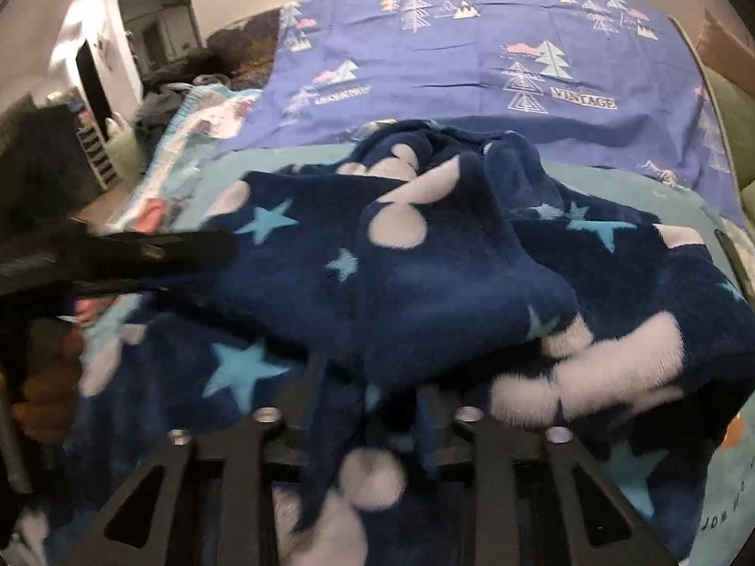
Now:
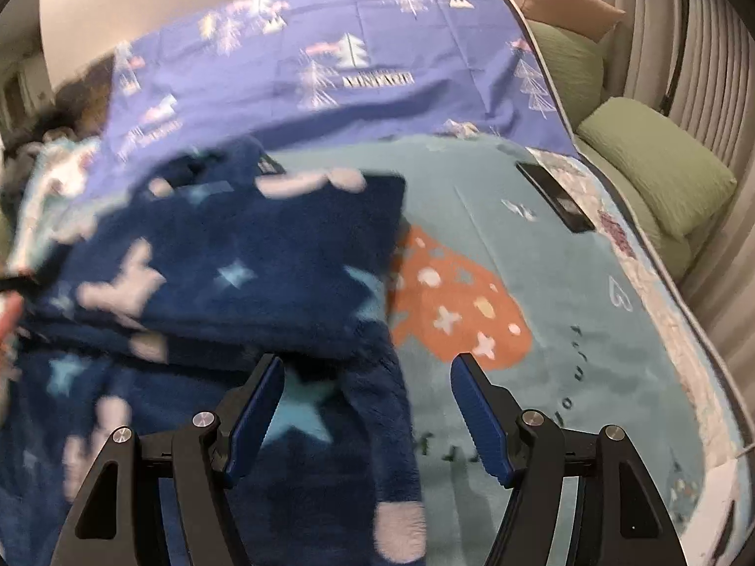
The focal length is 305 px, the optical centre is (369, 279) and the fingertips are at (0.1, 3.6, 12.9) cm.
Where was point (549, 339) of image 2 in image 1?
[747, 429]
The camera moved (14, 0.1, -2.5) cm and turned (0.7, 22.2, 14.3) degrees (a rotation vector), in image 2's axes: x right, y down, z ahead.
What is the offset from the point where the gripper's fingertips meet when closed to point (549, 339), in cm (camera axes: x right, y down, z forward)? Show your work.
Same point in image 1: (747, 429)
Lens distortion: too large to triangulate
Depth: about 19.0 cm
Right of the camera: about 13.0 cm
Down from the camera: about 4.4 cm
From the fingertips = (right, down, depth) - fingertips = (13.0, 4.4, 19.0) - (0.1, 3.6, 12.9) = (12.9, 0.8, 6.1) cm
Is that point where the fingertips would close? no
